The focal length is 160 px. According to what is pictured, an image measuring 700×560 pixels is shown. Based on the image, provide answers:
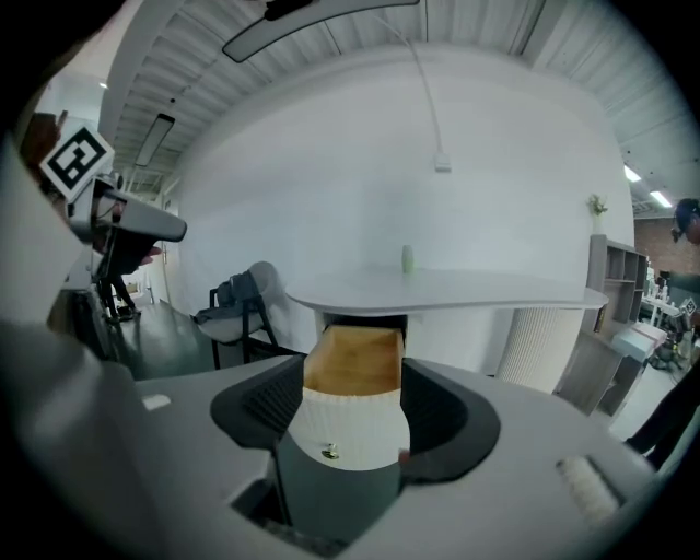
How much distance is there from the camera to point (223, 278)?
4.400 ft

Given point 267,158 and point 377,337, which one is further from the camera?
point 267,158

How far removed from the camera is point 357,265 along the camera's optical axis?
3.088ft

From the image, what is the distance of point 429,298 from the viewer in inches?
13.38

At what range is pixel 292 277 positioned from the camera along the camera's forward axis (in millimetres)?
1090

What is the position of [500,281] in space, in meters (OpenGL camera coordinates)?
(0.569, -0.015, -0.506)

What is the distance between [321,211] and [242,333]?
83.2cm

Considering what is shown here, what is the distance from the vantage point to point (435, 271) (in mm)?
754

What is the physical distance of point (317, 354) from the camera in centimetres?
39.1

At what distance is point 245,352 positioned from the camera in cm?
77.3

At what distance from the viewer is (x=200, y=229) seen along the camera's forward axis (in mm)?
1376

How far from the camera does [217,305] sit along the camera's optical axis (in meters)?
1.121

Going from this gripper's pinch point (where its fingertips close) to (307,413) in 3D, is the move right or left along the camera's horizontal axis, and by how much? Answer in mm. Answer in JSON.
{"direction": "left", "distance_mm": 50}

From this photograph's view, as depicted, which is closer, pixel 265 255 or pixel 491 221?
pixel 491 221

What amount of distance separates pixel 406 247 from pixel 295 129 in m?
1.146

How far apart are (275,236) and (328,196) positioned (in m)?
0.477

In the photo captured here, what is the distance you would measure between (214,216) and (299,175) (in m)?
1.032

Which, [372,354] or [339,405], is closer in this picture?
[339,405]

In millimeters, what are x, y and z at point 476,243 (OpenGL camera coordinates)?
(650, 180, -734)

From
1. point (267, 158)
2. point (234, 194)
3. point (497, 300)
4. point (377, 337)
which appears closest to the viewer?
point (497, 300)

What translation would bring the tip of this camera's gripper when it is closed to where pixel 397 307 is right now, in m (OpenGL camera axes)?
(0.095, -0.006, -0.204)

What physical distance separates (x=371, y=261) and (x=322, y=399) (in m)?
0.796

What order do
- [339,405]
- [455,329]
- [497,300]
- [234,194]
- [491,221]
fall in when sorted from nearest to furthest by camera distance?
[339,405] < [497,300] < [491,221] < [455,329] < [234,194]

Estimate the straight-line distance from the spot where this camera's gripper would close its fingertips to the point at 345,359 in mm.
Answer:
423

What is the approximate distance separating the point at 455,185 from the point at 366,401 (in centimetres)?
98.8

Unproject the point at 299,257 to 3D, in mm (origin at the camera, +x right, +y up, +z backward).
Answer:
(-348, 133, -1049)

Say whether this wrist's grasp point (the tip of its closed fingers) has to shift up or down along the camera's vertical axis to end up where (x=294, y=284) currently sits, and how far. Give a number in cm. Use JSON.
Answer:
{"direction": "up", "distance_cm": 3.1}
